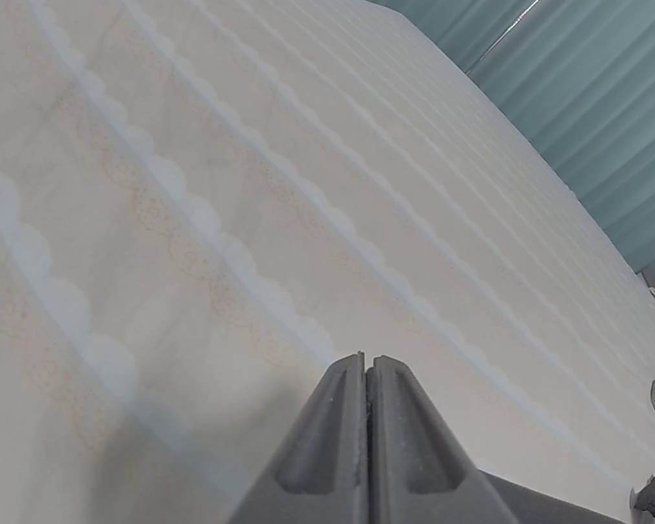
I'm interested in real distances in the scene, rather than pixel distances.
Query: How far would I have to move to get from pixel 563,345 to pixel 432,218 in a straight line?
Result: around 22.1 cm
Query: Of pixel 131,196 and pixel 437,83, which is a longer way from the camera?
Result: pixel 437,83
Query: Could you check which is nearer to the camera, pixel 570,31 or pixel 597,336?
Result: pixel 597,336
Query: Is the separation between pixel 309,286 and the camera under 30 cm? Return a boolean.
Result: true
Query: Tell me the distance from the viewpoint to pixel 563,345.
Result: around 32.7 cm
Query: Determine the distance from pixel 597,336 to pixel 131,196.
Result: around 57.5 cm
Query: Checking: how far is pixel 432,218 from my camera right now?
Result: around 30.4 cm
